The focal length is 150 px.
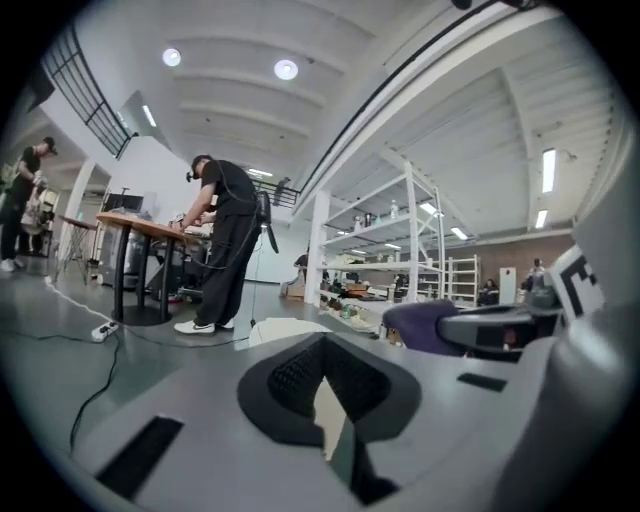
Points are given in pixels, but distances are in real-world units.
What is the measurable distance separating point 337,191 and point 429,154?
206.9cm

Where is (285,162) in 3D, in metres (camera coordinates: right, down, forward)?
(-1.622, -4.315, 6.119)

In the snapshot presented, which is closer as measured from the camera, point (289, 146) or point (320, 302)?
point (320, 302)

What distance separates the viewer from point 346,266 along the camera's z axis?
6.480ft

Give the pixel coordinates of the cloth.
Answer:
[419,322]

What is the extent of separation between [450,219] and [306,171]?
17.784ft

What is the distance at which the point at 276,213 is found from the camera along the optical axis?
16.403 ft

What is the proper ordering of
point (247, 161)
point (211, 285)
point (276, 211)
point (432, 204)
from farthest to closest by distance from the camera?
point (247, 161), point (276, 211), point (432, 204), point (211, 285)

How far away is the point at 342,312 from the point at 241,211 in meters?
2.157

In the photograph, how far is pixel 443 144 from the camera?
156.9 cm

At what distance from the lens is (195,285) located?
2.057m

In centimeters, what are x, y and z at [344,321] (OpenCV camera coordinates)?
(35.5, 98.4, 219.2)

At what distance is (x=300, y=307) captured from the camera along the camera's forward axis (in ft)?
7.754

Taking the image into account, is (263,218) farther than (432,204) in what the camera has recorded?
No

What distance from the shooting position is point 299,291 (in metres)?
2.915

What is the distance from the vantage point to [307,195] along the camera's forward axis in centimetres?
381.3

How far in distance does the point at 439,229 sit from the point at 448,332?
1745 mm

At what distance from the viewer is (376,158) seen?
2.203 meters
